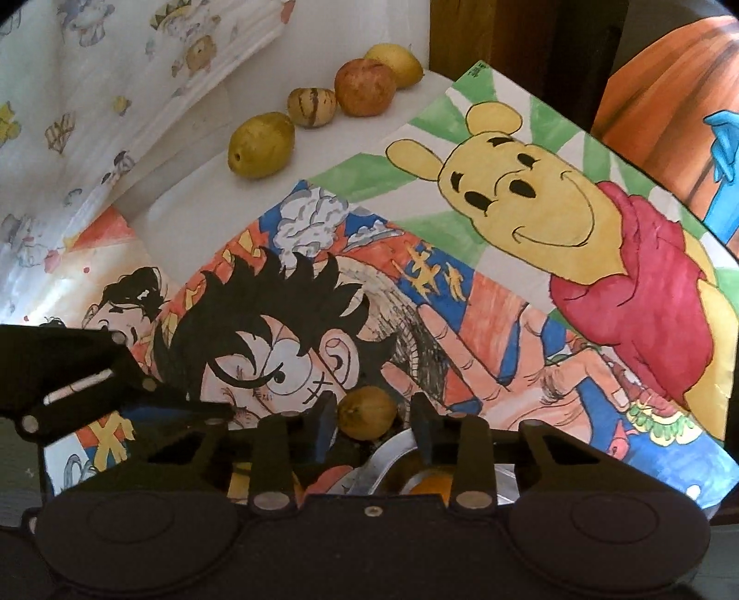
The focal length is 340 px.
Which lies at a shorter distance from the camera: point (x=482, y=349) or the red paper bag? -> I can't answer that: there isn't a red paper bag in the photo.
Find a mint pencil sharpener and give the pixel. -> The camera can't see the mint pencil sharpener from here.
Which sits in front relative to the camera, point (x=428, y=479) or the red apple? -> Point (x=428, y=479).
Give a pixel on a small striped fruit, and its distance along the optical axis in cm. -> (x=310, y=106), 28 centimeters
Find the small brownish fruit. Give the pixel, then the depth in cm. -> (x=366, y=411), 16 centimeters
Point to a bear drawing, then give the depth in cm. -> (x=577, y=221), 24 centimeters
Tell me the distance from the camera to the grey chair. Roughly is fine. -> This image doesn't seem to have a grey chair in it.
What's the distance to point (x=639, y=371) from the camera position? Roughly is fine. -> About 17 centimeters.
